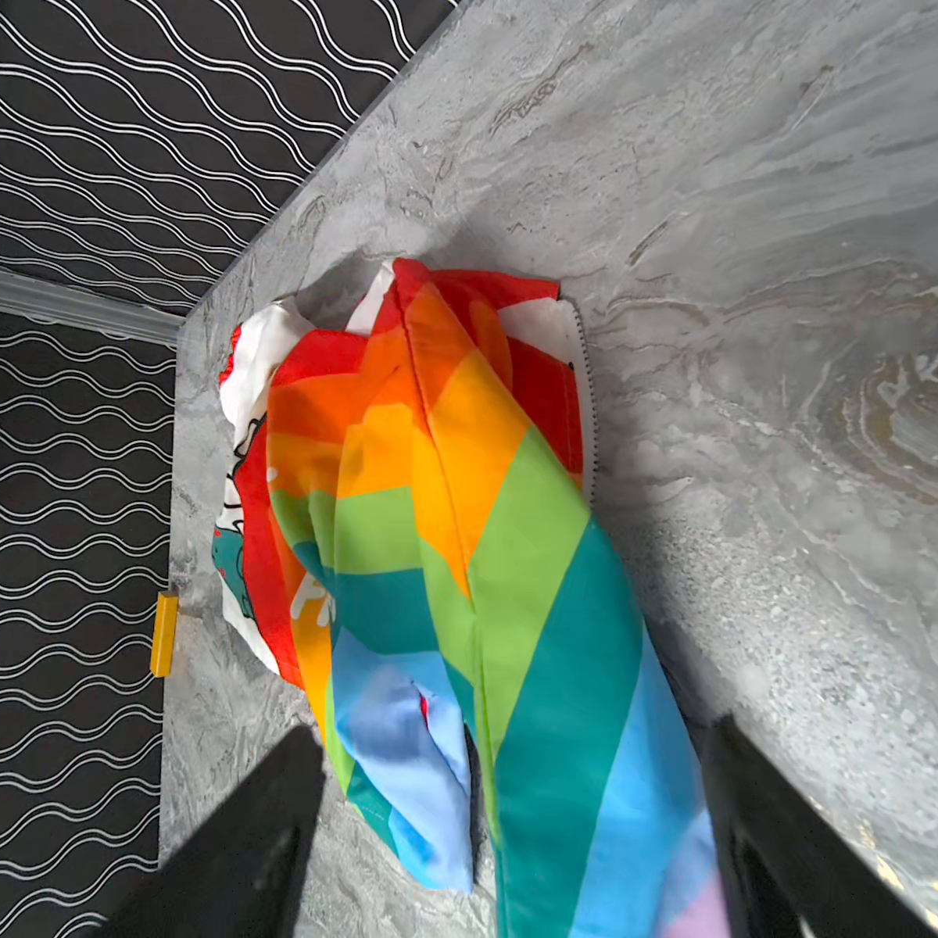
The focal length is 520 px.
Figure out the distance from the fingertips to the rainbow fabric seen at (468, 620). Tell me briefly.
My estimate: 9.8 centimetres.
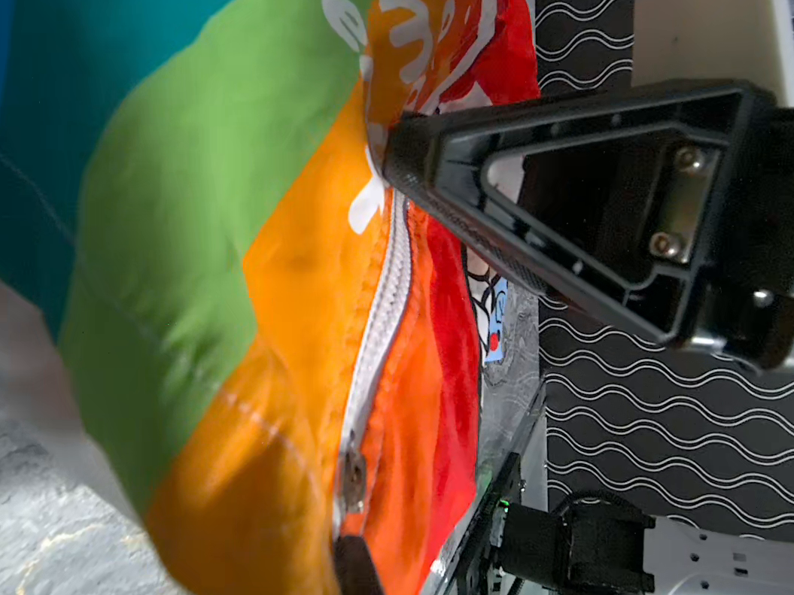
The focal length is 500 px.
Figure out the distance from the fingertips to the white zipper teeth seen at (393, 289). Tell me briefly.
My estimate: 7.0 centimetres.
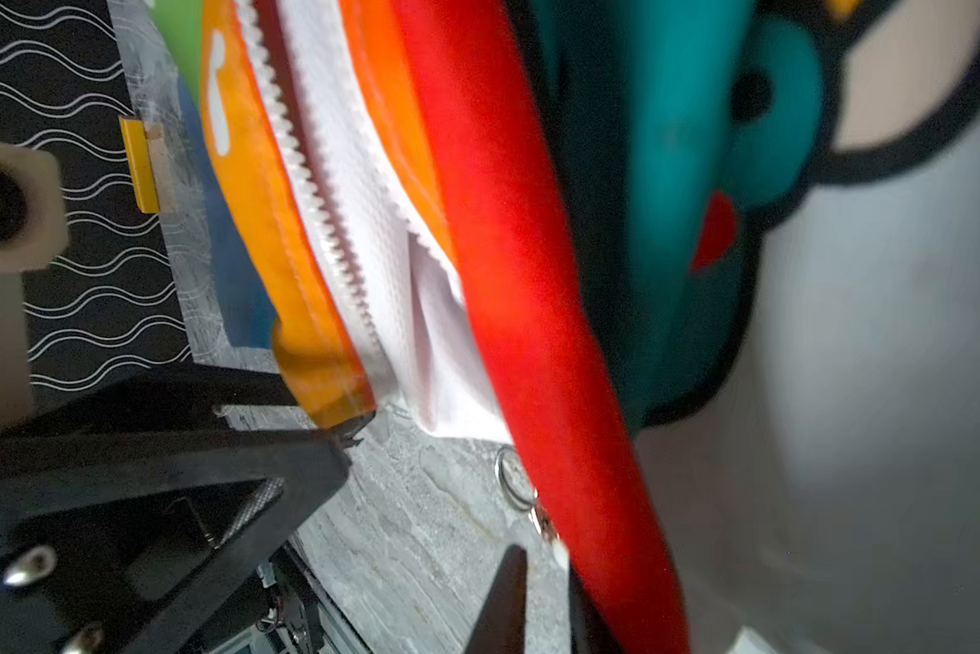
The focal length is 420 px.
Figure out the distance from the fingertips to the white zipper teeth seen at (320, 223). Tell me briefly.
My estimate: 9.6 centimetres.
